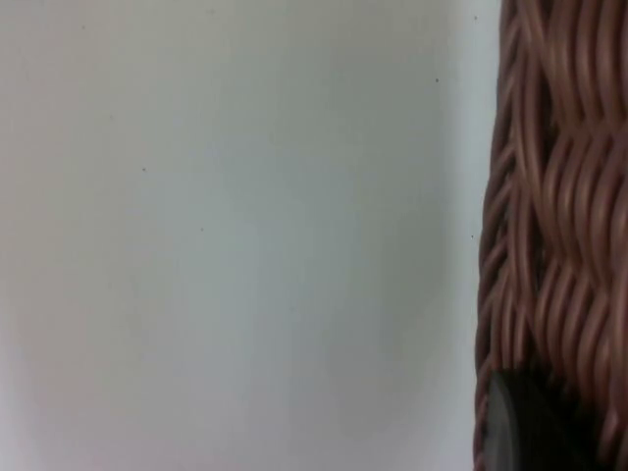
How far into the scene is the surface at (97, 100), counting from the camera? (in centimeters) -> That's 21.5 cm.
If I'm looking through this camera, how far away is the surface at (418, 167)? (in centimeters) -> It's roughly 28.6 cm from the lens.
how far away is the surface at (368, 299) from the camera in this shot
(in centimeters) -> The surface at (368, 299) sits about 28.5 cm away.
